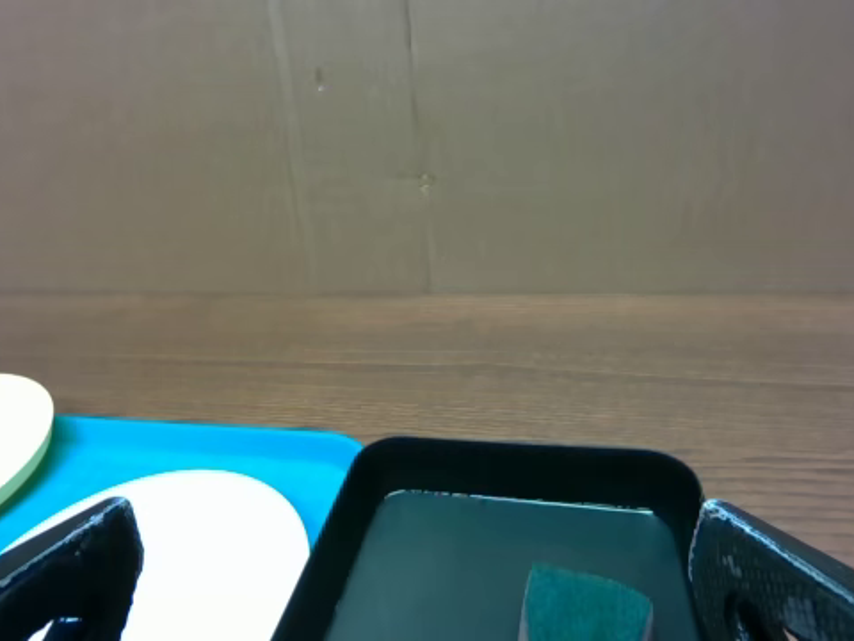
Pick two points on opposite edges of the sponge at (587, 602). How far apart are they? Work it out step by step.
Actual size ≈ 5.4 cm
Edge pixels: (523, 602), (650, 602)
Apparent size = 650 - 523 = 127 px
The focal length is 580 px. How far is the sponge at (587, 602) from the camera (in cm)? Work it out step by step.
Distance = focal length × actual size / apparent size = 580 × 5.4 / 127 = 24.7 cm
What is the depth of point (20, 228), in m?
0.769
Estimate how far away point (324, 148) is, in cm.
62.1
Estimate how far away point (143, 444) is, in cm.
43.9
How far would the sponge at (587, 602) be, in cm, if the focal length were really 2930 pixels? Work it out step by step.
Distance = focal length × actual size / apparent size = 2930 × 5.4 / 127 = 124.6 cm
